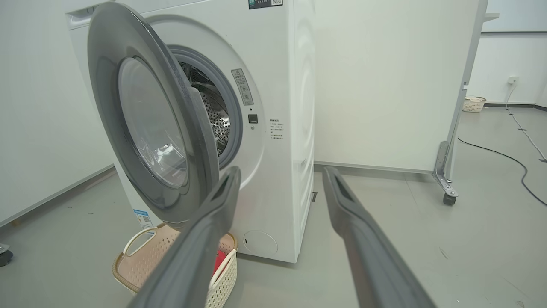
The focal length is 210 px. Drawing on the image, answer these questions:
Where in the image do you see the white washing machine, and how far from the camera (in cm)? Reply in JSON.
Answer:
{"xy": [282, 128], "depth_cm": 40.4}

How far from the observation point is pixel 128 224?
0.780 meters

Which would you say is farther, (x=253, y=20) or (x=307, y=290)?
(x=307, y=290)

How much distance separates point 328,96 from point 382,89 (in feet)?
0.646

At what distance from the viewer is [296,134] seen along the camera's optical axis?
1.399ft

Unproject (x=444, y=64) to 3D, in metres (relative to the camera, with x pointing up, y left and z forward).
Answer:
(0.364, -0.581, 0.685)

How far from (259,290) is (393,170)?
2.406ft

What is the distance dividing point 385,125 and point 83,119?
1.412 metres

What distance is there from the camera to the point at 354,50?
2.463 ft

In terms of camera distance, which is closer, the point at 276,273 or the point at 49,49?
the point at 276,273

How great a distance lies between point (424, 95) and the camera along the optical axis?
0.737 metres

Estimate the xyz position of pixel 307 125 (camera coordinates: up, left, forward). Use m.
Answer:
(0.122, -0.089, 0.554)

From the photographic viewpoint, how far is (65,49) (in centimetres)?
91.3

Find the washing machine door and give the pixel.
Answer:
[128, 86]

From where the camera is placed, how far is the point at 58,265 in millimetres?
605

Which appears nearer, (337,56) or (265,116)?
(265,116)

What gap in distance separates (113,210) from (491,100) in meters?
3.230

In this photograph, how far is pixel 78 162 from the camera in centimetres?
100.8

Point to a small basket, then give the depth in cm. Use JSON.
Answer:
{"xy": [474, 103], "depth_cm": 185.3}

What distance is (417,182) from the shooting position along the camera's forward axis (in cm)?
90.3

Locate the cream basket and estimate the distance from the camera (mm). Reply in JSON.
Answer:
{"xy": [141, 268], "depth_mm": 510}
